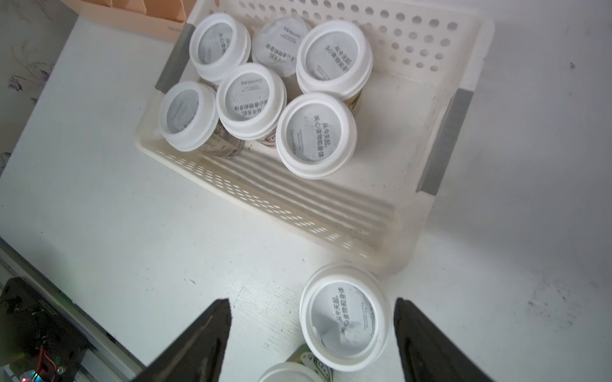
Prompt: How far away from the viewer does the surface at x=178, y=206 sit?
(A) 45.2 cm (B) 66.7 cm (C) 98.3 cm (D) 30.7 cm
Response: (D) 30.7 cm

Prompt: What's the distance to the surface at x=217, y=160 from the camera position?
(A) 58.1 cm (B) 112.4 cm (C) 30.0 cm
Response: (C) 30.0 cm

Prompt: For this image, determine the depth of the surface at x=516, y=114.
(A) 67.1 cm (B) 38.8 cm (C) 22.5 cm
Response: (C) 22.5 cm

Prompt: Depth estimate for the surface at x=359, y=293, please.
(A) 9.0 cm (B) 16.5 cm
Response: (B) 16.5 cm

Prompt: For the surface at x=258, y=50 and the surface at x=223, y=321, which is farther from the camera?
(A) the surface at x=223, y=321 (B) the surface at x=258, y=50
Response: (B) the surface at x=258, y=50

Prompt: Between the surface at x=217, y=160 and the surface at x=258, y=50, what's the distance?
(A) 1.7 cm (B) 7.0 cm (C) 14.3 cm (D) 3.4 cm
Response: (C) 14.3 cm

Prompt: How much distance separates the camera from the surface at x=86, y=63?
(A) 19.1 cm (B) 8.9 cm (C) 40.8 cm
Response: (C) 40.8 cm

